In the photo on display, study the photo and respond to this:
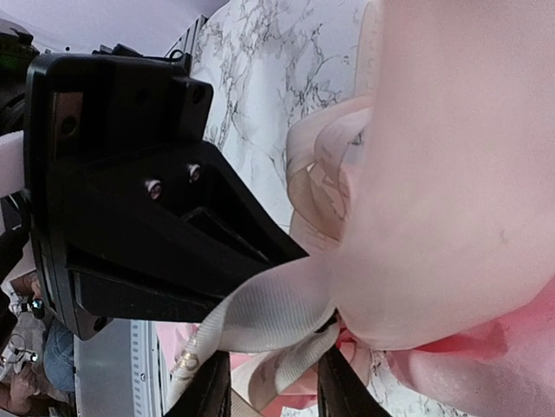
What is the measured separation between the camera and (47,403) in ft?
2.286

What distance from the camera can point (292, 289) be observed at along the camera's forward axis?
78 mm

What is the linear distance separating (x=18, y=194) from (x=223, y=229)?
2.96 inches

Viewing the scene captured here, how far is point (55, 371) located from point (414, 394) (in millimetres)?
842

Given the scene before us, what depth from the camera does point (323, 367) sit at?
3.28 inches

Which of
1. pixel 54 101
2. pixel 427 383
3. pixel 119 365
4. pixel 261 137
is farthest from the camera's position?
pixel 119 365

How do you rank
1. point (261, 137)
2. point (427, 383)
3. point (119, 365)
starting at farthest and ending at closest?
point (119, 365) → point (261, 137) → point (427, 383)

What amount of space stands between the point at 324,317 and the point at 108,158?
7.5 cm

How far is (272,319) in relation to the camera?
7.6cm

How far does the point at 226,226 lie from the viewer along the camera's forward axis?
0.109 m

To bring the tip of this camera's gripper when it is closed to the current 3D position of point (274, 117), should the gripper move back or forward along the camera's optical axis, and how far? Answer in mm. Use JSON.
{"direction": "forward", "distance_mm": 162}

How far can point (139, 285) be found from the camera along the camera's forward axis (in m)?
0.077

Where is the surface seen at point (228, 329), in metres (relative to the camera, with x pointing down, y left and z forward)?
(0.032, 0.011, 0.074)

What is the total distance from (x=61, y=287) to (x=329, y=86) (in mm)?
218

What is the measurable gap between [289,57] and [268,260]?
0.232m

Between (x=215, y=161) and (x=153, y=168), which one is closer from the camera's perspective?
(x=153, y=168)

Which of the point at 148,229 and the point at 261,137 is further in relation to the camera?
the point at 261,137

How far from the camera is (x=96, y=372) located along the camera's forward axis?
0.438 meters

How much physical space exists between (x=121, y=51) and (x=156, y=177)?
0.374 metres

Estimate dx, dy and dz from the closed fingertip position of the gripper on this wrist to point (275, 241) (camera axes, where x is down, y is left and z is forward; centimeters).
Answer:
(-4.0, 0.0, 0.4)

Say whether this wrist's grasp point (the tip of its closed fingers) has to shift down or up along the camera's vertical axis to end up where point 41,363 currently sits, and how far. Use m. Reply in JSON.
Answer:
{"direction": "down", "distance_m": 0.419}

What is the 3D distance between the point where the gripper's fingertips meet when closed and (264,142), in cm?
19.5

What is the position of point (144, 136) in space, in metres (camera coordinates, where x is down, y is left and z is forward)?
(-0.024, 0.044, 0.096)

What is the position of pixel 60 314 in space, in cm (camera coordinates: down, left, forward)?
(4.2, 8.1, 9.1)

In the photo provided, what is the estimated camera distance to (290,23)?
28.3cm

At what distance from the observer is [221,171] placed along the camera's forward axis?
10.8 centimetres

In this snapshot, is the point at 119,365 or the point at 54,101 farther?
the point at 119,365
